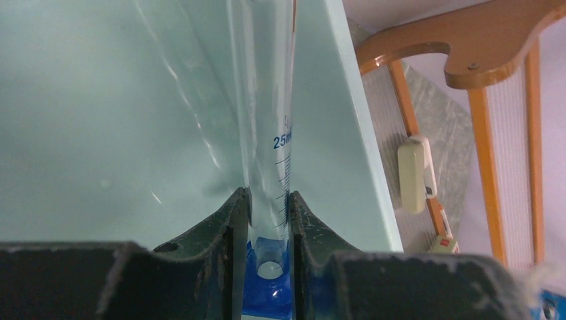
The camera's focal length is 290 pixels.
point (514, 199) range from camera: 303 mm
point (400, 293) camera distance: 31 mm
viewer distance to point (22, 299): 31 mm
